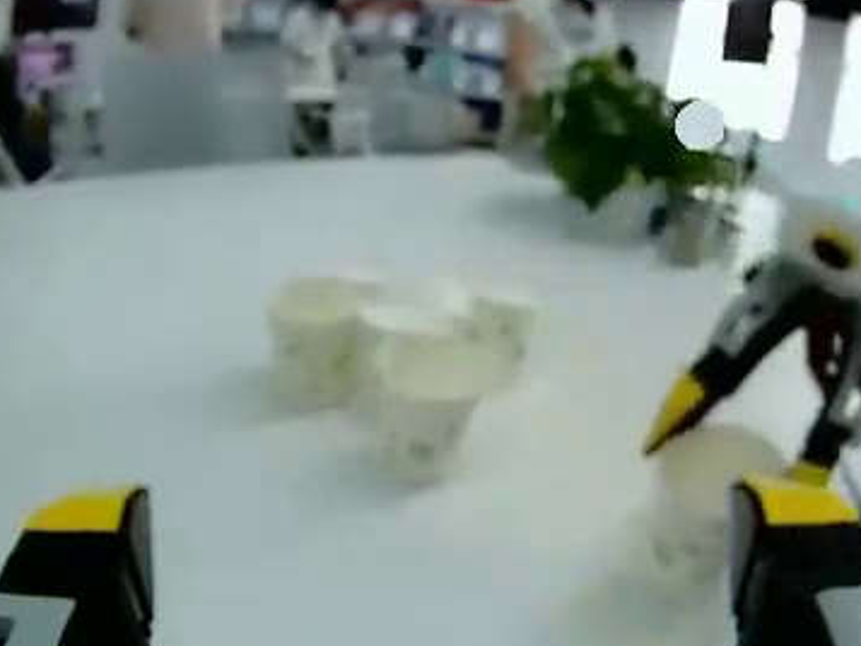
The span of the white paper cup near (314, 307) along its longest direction is 10.0 centimeters.
